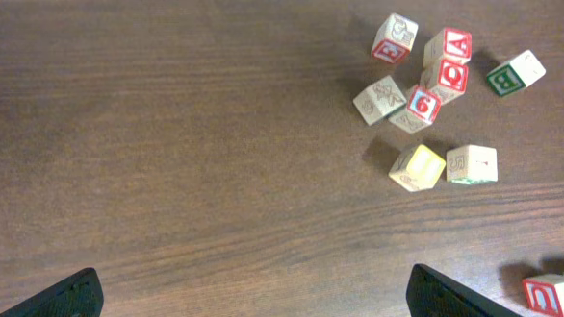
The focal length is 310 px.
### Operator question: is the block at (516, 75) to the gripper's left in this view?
No

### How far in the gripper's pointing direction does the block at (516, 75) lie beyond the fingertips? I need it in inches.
10.3 inches

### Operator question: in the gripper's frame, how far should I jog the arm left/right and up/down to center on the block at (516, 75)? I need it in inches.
10.5 inches to the right and 0.9 inches up

